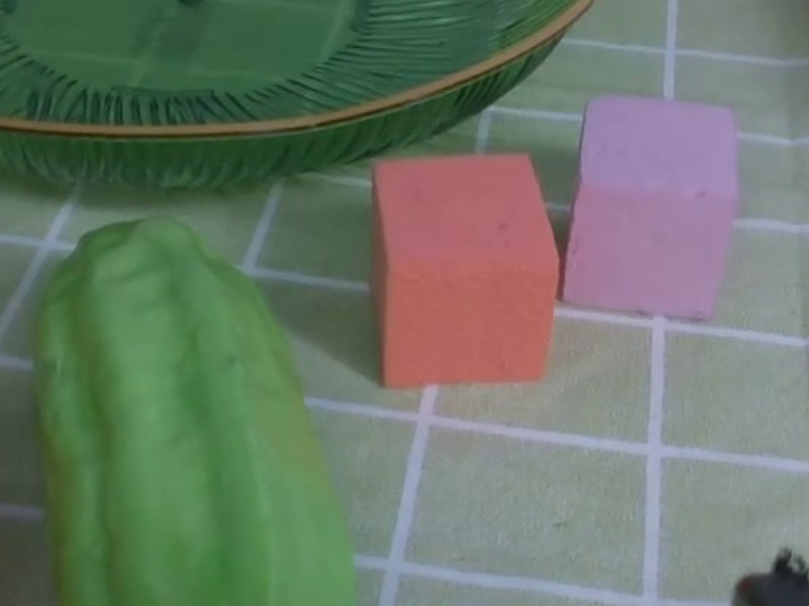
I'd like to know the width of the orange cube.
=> I'd say 0.038 meters.
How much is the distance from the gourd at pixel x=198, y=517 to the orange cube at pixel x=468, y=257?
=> ~0.087 meters
